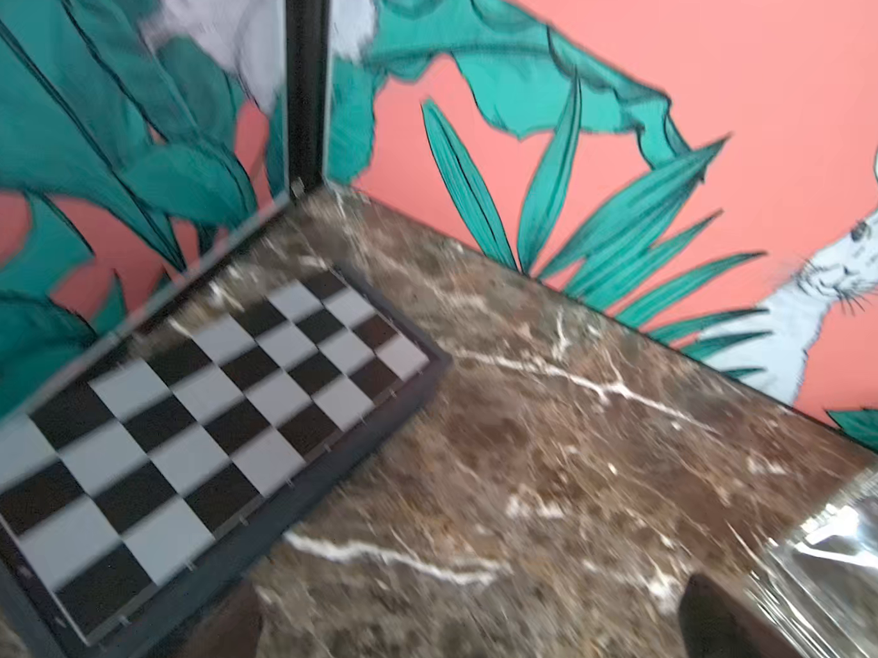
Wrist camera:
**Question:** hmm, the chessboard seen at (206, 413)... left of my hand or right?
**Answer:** left

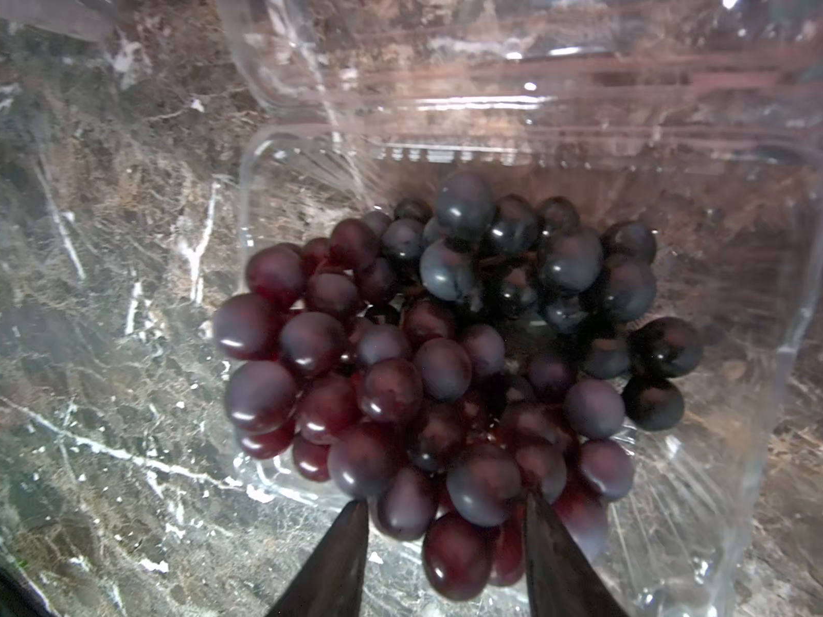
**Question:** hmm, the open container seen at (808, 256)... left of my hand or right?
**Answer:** right

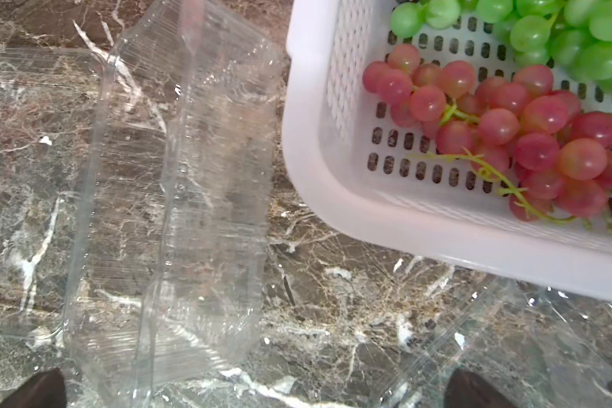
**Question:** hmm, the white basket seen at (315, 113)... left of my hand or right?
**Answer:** right

